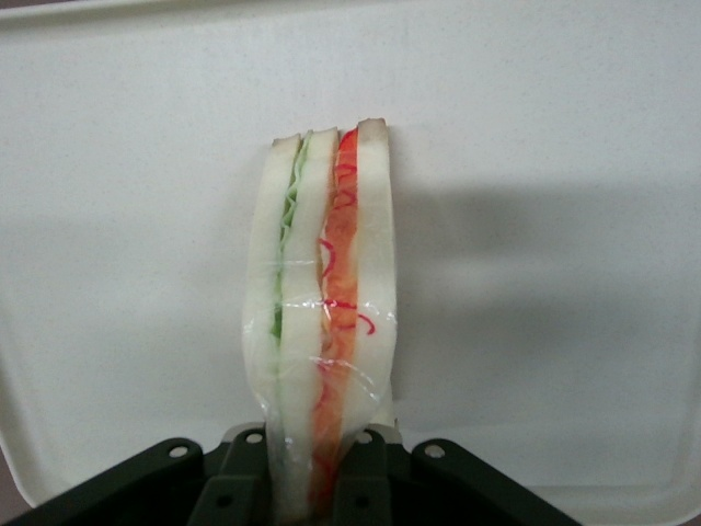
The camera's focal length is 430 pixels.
Q1. Does the sandwich at (323,318) fall at a range of less than 6 cm from the camera? (Y/N)
A1. N

Q2. Does the tray at (570,164) fall at a range of less than 25 cm from the camera? (Y/N)
A2. Y

Q3. Does the surface at (0,300) fall at a range of less than 13 cm from the camera? (Y/N)
A3. N

Q4. Does the surface at (416,283) fall at a range of less than 8.6 cm from the camera? (Y/N)
A4. N

Q5. Does the surface at (278,408) fall at a range of less than 5 cm from the camera? (Y/N)
A5. N

Q6. Does the surface at (656,364) fall at a range of less than 11 cm from the camera? (Y/N)
A6. N

Q7. Calculate the distance from the sandwich at (323,318) to the tray at (570,164). (Unit: centimetres) Number only.
A7. 12.9

